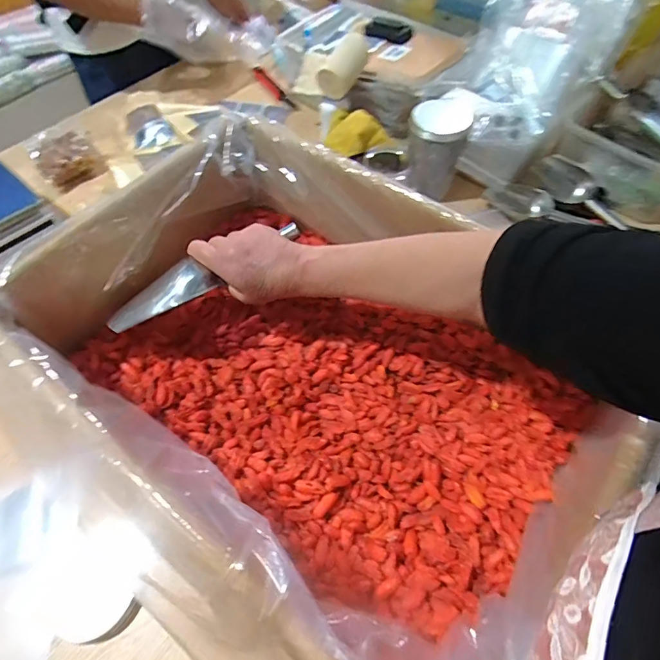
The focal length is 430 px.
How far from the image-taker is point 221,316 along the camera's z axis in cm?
56.3

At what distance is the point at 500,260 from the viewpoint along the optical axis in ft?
1.041

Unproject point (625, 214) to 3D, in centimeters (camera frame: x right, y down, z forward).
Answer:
(54.0, -21.1, 78.8)

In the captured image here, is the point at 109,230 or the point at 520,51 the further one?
the point at 520,51

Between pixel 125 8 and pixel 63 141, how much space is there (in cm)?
29.0

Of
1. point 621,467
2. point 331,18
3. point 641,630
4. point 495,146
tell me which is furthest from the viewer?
point 331,18

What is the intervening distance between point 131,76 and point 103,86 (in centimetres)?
9.0

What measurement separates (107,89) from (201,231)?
34.04 inches

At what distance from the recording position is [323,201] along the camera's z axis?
20.43 inches

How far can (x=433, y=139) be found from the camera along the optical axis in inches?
28.04

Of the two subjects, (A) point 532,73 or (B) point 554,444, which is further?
(A) point 532,73

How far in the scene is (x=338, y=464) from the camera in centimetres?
44.1

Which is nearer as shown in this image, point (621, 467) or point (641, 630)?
point (641, 630)

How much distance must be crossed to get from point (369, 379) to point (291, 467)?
0.133 meters

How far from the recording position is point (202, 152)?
20.22 inches

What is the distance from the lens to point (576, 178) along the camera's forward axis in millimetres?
772

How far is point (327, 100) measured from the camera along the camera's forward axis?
860mm

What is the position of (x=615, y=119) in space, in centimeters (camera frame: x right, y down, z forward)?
(51.0, -37.7, 77.1)

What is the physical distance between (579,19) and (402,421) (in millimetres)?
768

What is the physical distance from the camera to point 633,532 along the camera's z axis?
21.2 cm

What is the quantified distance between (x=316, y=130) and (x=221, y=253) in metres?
0.671

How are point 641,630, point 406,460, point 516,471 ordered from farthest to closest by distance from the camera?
point 406,460, point 516,471, point 641,630

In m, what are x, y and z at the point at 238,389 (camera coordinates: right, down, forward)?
(-0.107, 0.069, 0.503)
